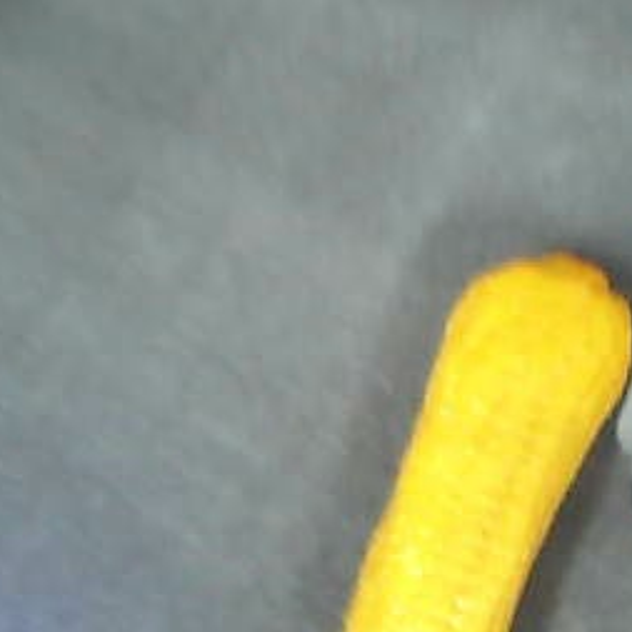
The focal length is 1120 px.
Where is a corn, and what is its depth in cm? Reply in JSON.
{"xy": [488, 510], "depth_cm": 26.5}
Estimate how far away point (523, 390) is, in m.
0.267
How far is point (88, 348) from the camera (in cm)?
31.5
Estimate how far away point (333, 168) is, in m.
0.314
